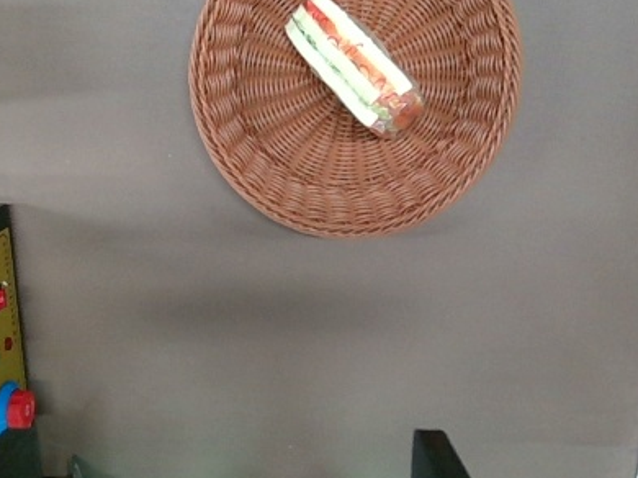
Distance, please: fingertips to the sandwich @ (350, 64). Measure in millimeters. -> 410
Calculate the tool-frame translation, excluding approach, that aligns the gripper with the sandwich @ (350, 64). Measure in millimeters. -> 74 right, 131 up
